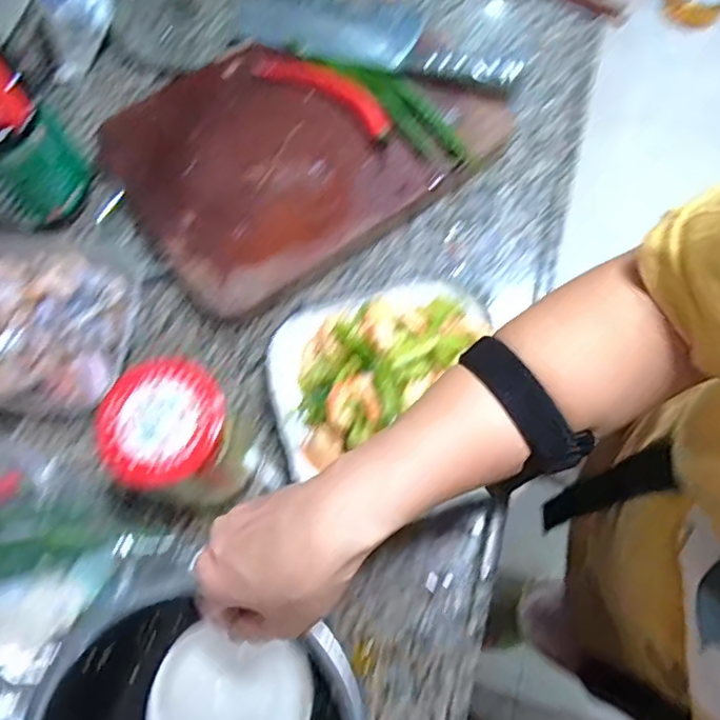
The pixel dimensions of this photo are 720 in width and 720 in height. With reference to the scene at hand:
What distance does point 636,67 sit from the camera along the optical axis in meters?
1.99

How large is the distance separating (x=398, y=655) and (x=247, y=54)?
59.1 centimetres

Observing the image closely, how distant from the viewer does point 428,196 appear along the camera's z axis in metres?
0.60

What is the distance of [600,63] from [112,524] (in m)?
2.12

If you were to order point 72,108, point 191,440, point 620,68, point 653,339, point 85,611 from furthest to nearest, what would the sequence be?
point 620,68, point 72,108, point 85,611, point 191,440, point 653,339

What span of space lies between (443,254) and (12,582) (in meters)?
0.46

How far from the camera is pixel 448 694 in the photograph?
46.9 centimetres

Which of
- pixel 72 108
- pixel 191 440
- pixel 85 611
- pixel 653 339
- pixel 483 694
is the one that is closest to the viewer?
pixel 653 339

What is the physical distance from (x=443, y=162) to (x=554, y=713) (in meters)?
1.00

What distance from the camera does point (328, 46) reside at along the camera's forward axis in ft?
2.32

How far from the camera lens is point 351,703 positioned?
16.03 inches

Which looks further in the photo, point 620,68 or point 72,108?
point 620,68

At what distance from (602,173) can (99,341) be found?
2.29 meters

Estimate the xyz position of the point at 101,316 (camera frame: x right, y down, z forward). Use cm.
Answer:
(-23.1, -3.9, 55.3)

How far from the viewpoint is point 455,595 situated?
49.1 cm

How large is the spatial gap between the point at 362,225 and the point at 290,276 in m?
0.09

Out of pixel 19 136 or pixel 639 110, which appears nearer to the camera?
pixel 19 136

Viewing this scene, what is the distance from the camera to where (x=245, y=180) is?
60.2 centimetres

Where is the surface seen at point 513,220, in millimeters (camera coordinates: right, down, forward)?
(151, -137, 608)

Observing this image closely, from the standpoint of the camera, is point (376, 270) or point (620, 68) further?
point (620, 68)

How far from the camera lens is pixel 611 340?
0.926ft

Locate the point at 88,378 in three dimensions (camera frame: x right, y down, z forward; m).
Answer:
(-0.237, 0.016, 0.539)

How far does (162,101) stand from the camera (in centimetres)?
63.2
